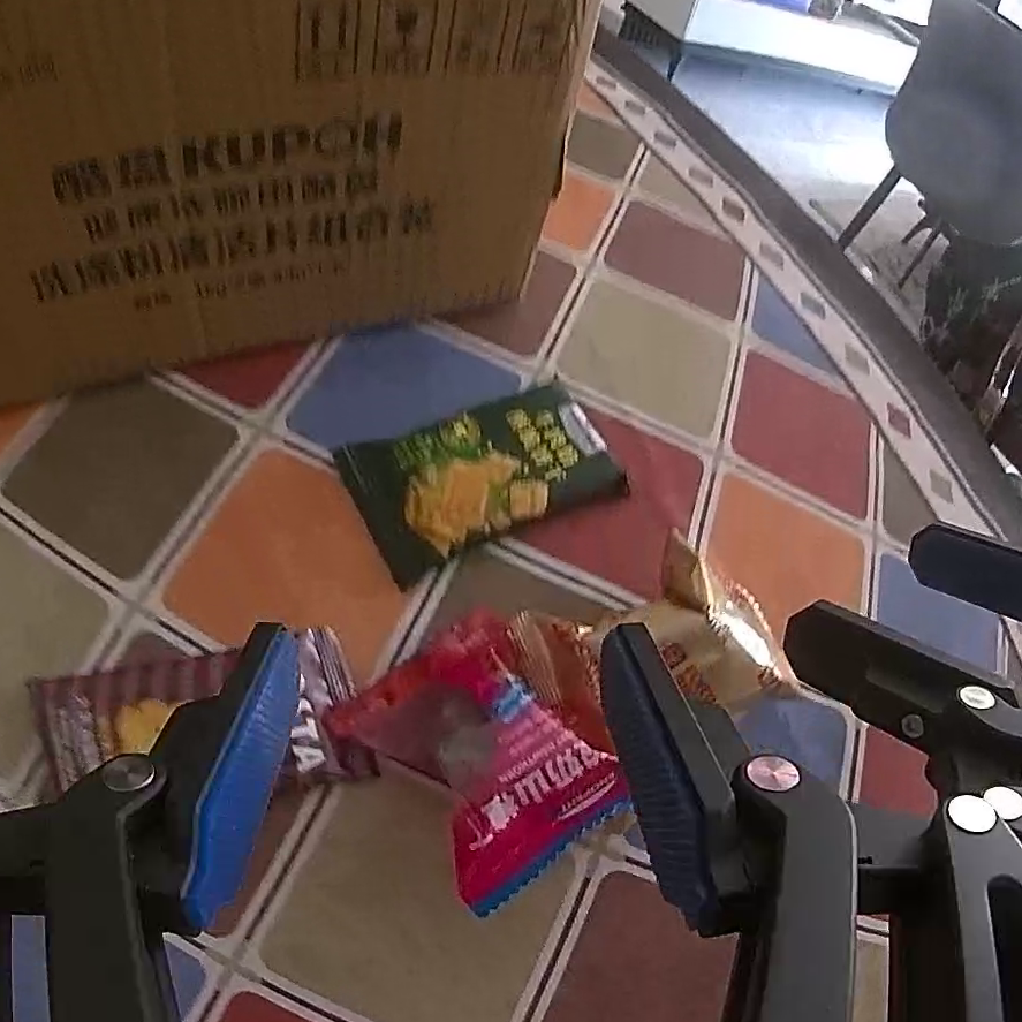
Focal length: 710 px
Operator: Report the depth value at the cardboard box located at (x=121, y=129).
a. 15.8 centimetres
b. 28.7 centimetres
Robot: a. 15.8 centimetres
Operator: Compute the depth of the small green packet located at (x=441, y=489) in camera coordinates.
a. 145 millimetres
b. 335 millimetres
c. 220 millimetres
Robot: c. 220 millimetres
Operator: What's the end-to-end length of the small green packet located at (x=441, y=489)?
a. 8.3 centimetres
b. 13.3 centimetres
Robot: a. 8.3 centimetres
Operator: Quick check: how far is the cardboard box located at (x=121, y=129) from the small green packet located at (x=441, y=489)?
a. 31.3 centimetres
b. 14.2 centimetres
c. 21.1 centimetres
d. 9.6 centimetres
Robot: b. 14.2 centimetres
